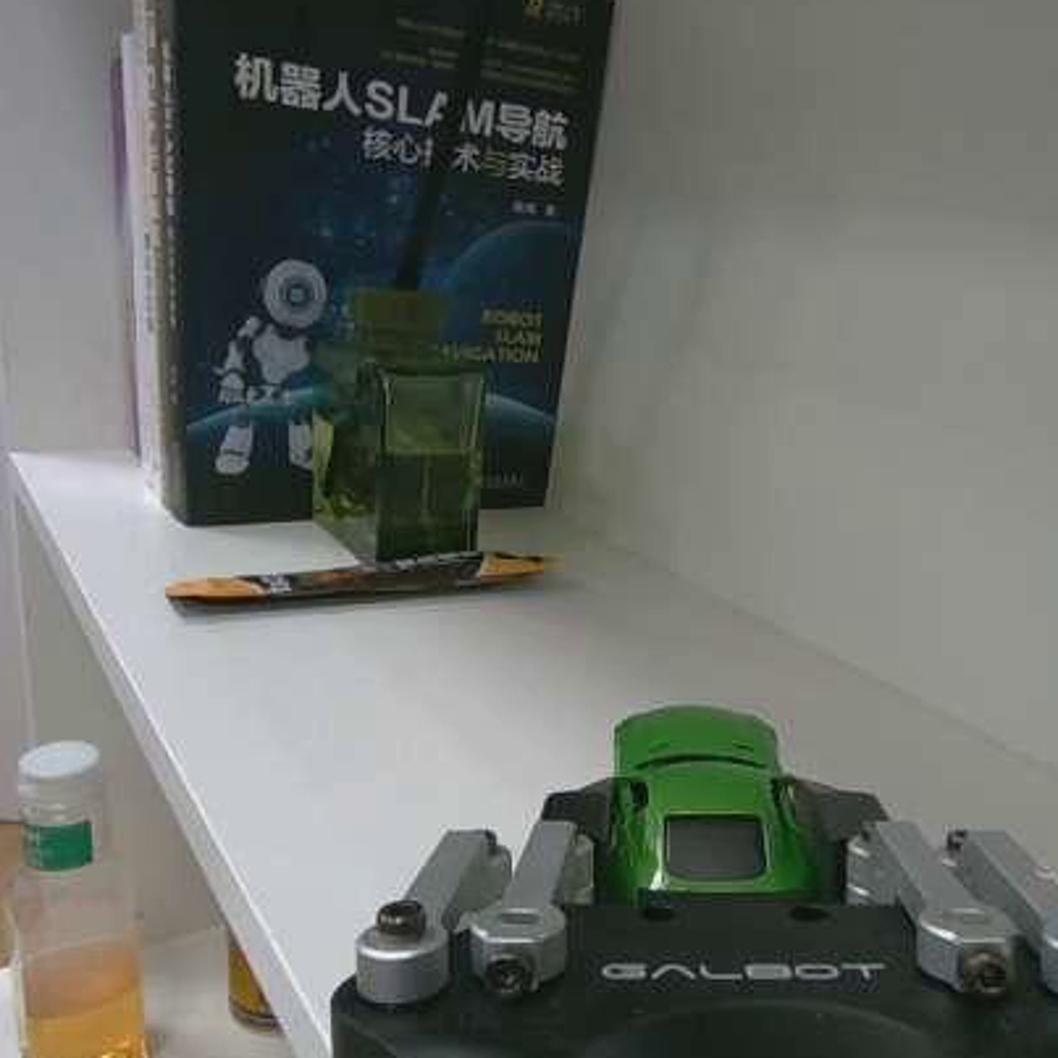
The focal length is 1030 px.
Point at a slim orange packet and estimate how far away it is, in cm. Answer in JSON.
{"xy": [358, 581], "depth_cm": 40.6}
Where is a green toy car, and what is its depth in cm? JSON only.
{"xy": [718, 804], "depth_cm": 18.8}
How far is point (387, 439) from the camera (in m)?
0.421
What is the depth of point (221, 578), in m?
0.397
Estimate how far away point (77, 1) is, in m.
0.513
